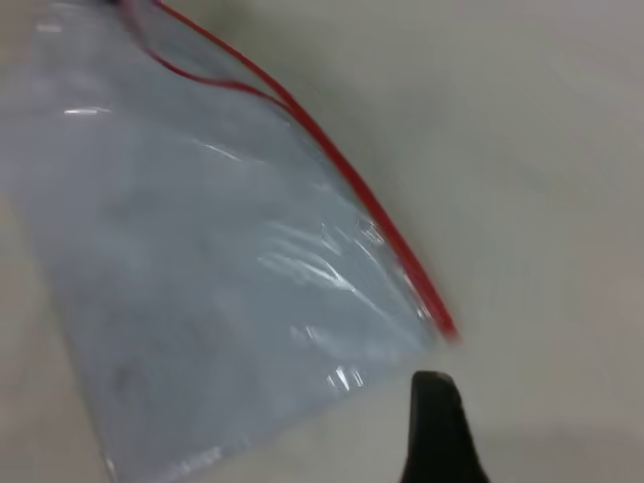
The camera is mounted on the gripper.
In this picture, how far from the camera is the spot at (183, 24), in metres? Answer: 0.471 m.
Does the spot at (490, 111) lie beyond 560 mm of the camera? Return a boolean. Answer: False
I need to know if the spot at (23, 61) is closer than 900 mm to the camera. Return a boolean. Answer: True
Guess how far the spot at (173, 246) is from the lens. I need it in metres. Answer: 0.425 m.
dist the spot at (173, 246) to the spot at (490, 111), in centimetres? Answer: 23.5 cm.
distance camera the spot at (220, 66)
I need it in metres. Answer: 0.456 m.
